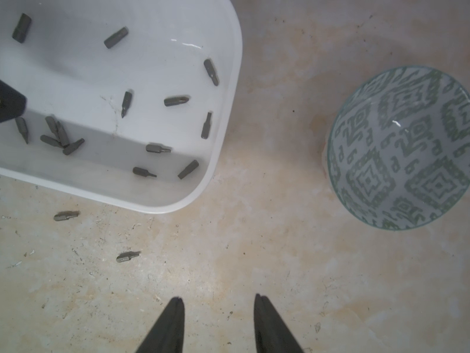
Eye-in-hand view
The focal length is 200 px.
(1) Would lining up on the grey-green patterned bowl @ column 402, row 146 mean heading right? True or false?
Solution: true
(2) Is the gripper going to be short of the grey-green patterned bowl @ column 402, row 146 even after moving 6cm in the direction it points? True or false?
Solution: true
